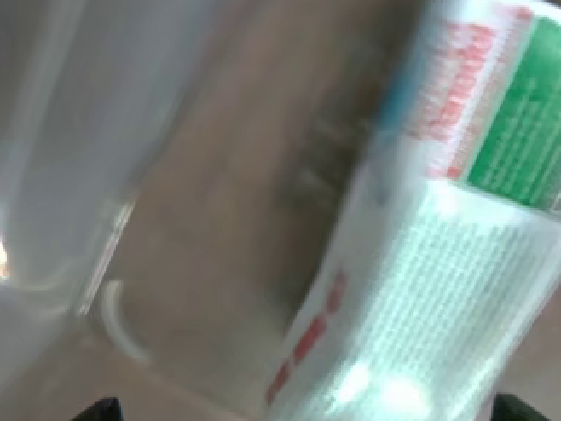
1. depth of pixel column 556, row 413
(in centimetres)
17.0
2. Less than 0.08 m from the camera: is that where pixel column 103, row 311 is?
no
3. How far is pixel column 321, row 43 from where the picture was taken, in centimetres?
14.2
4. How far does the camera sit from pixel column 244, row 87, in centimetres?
15.1
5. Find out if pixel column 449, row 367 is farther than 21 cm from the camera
no
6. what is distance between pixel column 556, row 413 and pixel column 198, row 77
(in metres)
0.151
